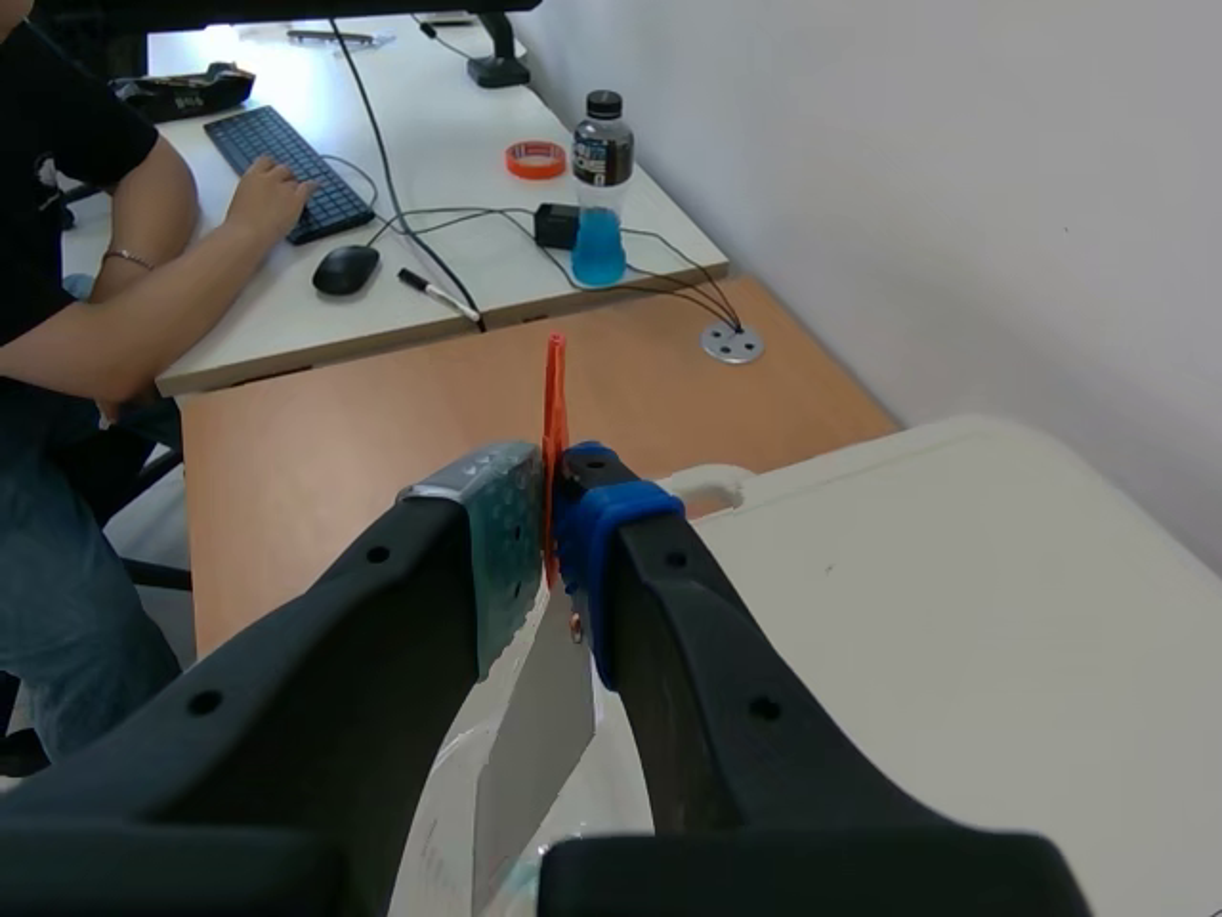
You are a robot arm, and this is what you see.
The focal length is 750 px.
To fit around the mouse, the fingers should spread 6.6 cm.
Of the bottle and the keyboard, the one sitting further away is the keyboard.
